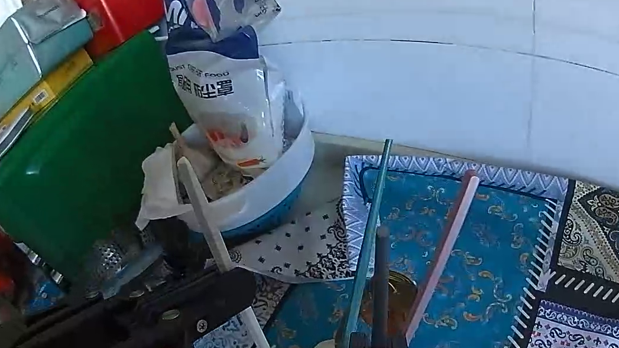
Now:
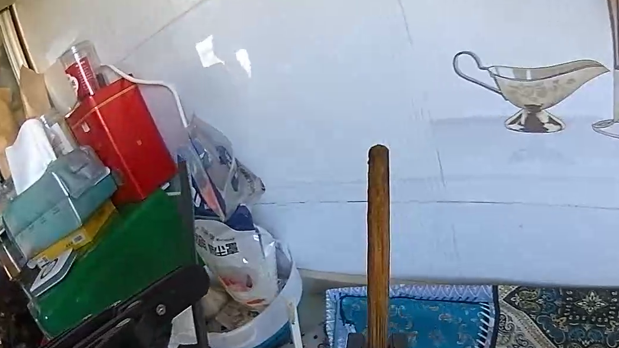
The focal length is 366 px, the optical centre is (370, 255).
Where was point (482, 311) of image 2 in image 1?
[546, 211]
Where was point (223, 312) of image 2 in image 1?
[208, 180]
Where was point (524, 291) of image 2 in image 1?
[606, 195]
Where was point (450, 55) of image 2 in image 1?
out of view
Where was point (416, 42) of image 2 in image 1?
out of view
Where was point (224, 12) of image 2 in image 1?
out of view
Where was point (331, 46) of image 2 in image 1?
out of view
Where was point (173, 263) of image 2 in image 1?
[153, 120]
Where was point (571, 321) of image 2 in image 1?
out of view
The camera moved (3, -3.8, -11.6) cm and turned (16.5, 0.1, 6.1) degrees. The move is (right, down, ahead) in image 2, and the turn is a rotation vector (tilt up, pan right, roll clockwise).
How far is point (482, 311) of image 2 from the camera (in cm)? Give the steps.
Same point in image 1: (546, 211)
Lens distortion: too large to triangulate
Depth by eye ~ 45.1 cm
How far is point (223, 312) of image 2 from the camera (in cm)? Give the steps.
Same point in image 1: (208, 180)
Lens distortion: too large to triangulate
Depth by eye ~ 50.0 cm
